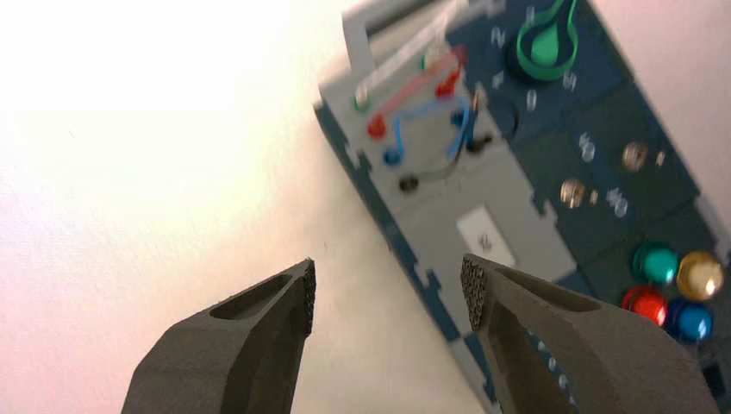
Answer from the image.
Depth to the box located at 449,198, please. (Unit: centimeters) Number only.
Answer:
27.6
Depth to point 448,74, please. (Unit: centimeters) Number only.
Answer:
27.7
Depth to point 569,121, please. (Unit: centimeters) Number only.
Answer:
27.6
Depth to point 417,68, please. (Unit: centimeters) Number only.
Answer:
27.7
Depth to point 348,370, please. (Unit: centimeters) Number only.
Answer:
34.8
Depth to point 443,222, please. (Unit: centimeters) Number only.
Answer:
27.5
